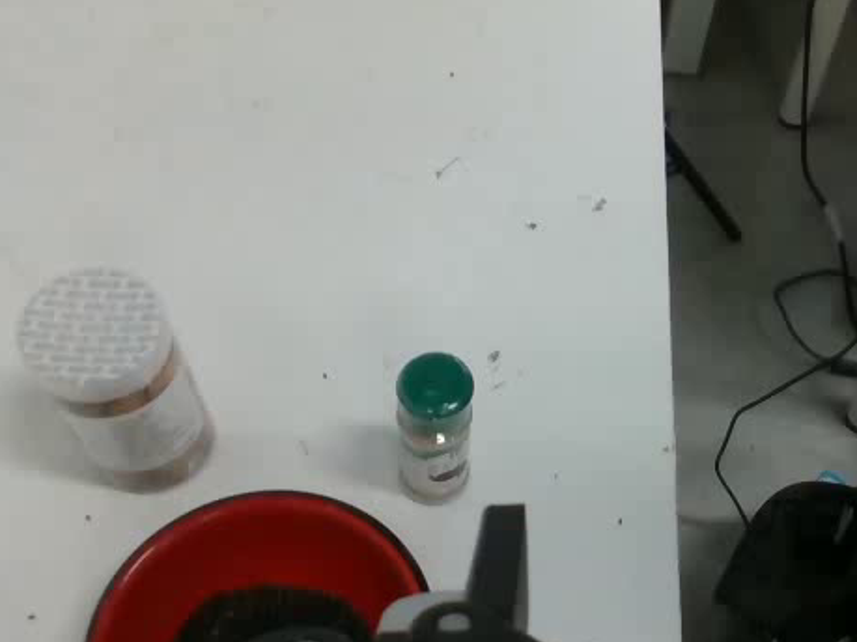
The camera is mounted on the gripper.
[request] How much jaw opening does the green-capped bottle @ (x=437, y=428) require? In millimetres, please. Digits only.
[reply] 34
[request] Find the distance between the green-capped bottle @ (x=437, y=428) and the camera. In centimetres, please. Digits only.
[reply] 54.3
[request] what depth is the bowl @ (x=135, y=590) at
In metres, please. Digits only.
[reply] 0.523
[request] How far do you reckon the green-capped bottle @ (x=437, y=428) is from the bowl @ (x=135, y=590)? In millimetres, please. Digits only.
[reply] 156
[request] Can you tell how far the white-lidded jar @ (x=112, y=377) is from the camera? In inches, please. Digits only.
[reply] 19.8
